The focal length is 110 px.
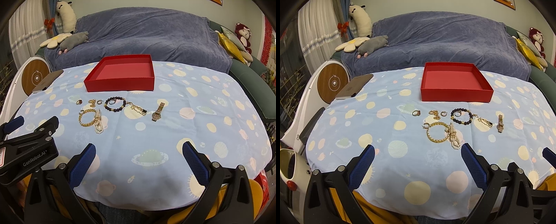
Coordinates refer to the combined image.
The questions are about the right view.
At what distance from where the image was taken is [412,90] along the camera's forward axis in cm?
39.9

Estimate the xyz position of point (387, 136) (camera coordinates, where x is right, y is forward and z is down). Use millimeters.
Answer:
(-83, 269, 54)

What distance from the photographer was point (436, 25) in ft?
3.107

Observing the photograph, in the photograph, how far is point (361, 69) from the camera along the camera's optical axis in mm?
993

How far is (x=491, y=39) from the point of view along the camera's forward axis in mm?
855

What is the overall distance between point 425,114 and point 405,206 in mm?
245

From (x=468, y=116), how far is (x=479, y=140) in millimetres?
83

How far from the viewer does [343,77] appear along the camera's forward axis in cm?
93.4

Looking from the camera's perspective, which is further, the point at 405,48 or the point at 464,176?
the point at 405,48

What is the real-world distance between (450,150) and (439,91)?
6.90 inches

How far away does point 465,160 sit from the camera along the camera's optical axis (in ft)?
0.319

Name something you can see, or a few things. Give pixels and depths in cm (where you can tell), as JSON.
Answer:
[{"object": "ring", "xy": [416, 113]}, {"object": "light blue planet-print cloth", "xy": [383, 131], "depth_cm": 28.2}, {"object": "pearl strand", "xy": [455, 137]}, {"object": "gold chain", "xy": [485, 122]}, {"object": "gold watch", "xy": [500, 124], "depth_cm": 24.7}, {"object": "brown notebook", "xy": [354, 87], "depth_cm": 46.7}]

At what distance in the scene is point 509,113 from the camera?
27.0 centimetres

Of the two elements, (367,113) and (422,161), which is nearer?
(422,161)

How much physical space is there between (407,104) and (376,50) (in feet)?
3.647

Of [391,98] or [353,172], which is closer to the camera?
[353,172]

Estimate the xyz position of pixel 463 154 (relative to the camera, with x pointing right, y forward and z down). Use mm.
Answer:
(48, 102, 41)

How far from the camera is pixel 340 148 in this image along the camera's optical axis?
0.818 ft
